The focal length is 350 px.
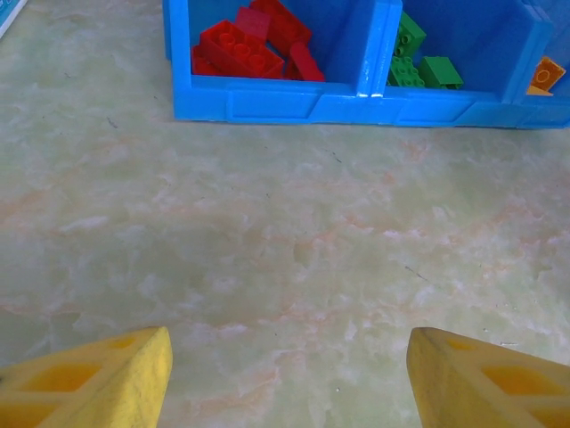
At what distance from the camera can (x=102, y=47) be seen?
312mm

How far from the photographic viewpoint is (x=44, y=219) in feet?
0.76

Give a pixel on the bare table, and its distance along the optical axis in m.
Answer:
(285, 241), 0.269 m

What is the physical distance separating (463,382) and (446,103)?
0.30 metres

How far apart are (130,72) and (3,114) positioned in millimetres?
102

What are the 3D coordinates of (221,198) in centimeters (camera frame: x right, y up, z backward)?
(-5.0, 1.2, -27.2)

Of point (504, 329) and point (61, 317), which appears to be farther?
point (504, 329)

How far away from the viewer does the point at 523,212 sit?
348 millimetres

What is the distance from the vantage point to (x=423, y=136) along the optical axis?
36.2cm

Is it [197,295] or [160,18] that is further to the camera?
[160,18]

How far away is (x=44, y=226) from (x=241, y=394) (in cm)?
16.9

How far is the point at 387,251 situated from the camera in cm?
28.7

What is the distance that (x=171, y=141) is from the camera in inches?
11.22

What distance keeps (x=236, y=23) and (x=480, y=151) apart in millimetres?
282

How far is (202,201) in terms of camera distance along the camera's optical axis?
0.27m

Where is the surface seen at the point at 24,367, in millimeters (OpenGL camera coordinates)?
(-51, -30, -68)

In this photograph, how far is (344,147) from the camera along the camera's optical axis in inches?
12.92
